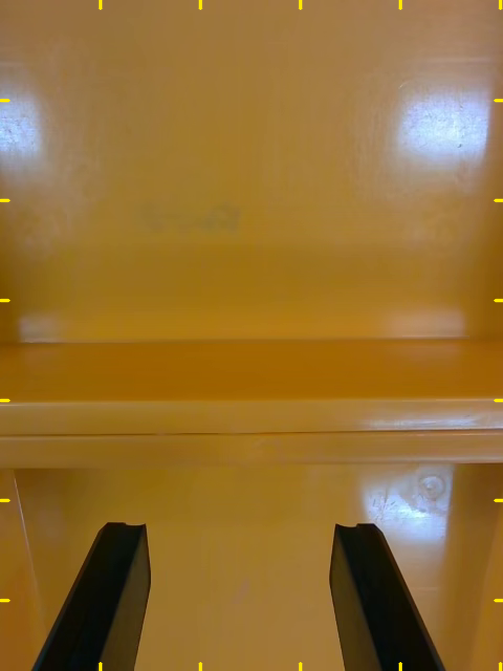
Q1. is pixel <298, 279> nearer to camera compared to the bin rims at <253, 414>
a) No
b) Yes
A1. a) No

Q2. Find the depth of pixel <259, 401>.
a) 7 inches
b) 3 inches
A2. a) 7 inches

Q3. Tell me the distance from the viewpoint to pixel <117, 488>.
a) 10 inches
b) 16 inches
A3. a) 10 inches

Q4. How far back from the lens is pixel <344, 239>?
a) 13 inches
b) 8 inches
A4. b) 8 inches

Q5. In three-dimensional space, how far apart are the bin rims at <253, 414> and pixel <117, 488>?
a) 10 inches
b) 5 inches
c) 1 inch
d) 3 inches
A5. b) 5 inches

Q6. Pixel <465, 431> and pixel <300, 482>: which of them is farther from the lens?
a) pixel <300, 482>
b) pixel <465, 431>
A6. a) pixel <300, 482>

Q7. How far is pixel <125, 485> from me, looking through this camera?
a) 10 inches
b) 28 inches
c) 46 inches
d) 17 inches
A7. a) 10 inches

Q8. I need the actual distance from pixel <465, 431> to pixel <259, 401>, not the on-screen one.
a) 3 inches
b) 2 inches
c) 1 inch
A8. a) 3 inches

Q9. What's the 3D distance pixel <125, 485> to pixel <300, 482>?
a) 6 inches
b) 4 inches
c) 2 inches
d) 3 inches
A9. b) 4 inches

